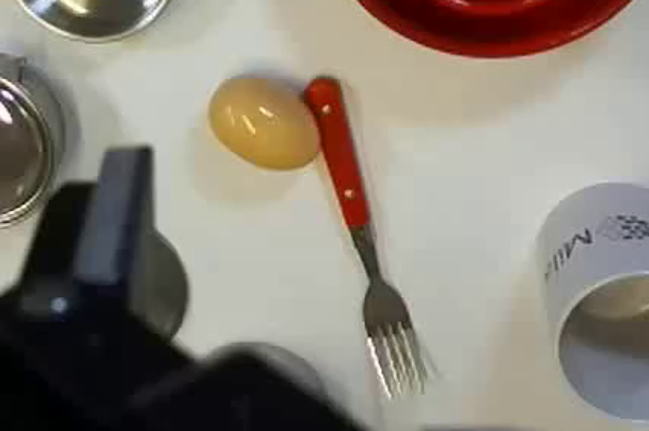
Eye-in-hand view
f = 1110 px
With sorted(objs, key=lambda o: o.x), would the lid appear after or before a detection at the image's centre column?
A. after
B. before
B. before
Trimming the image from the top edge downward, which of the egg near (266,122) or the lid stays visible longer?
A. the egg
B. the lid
B. the lid
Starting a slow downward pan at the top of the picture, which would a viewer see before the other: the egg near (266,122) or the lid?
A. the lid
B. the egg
B. the egg
